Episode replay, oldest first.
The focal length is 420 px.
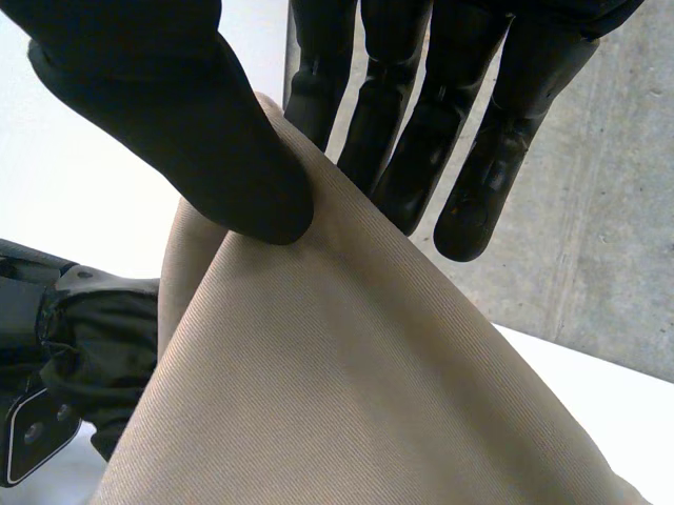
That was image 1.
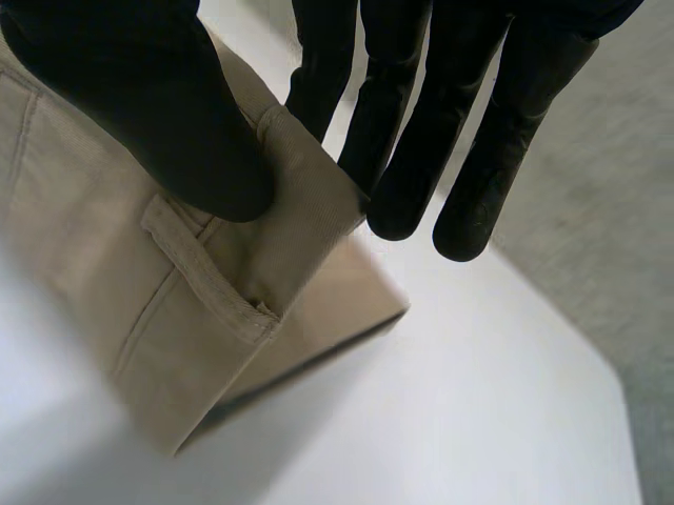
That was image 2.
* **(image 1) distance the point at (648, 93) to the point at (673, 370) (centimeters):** 32
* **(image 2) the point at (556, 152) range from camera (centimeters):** 64
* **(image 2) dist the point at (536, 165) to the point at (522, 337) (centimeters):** 29
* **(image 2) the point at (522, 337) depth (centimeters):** 52
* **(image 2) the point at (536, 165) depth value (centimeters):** 66
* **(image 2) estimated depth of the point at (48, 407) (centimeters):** 18
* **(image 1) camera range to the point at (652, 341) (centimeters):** 48
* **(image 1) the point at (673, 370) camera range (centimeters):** 47
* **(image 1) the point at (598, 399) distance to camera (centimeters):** 43
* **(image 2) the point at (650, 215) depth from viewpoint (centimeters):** 60
